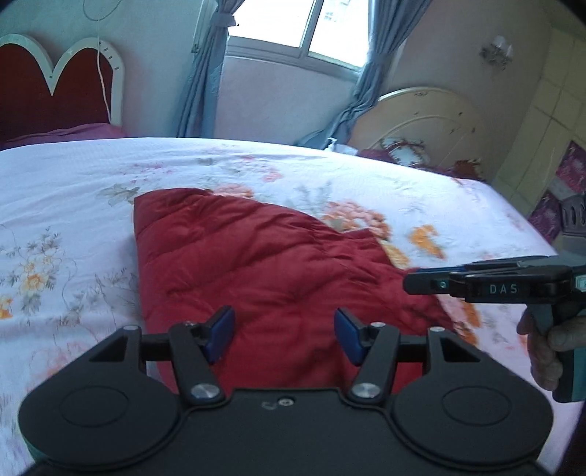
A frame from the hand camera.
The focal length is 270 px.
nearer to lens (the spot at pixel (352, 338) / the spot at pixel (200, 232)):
The spot at pixel (352, 338)
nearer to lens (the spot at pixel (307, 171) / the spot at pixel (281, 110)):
The spot at pixel (307, 171)
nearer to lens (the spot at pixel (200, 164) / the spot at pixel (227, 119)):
The spot at pixel (200, 164)
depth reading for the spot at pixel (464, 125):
179.8 centimeters
